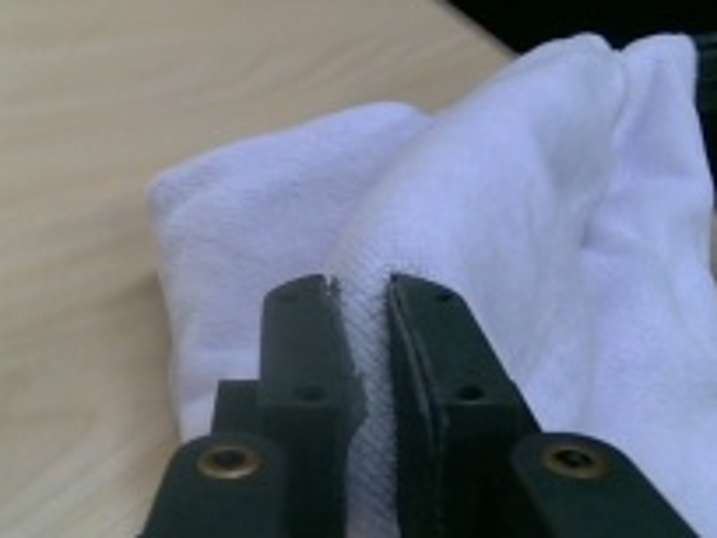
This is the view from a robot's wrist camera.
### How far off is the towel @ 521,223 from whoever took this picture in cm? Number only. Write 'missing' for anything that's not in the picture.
15.7

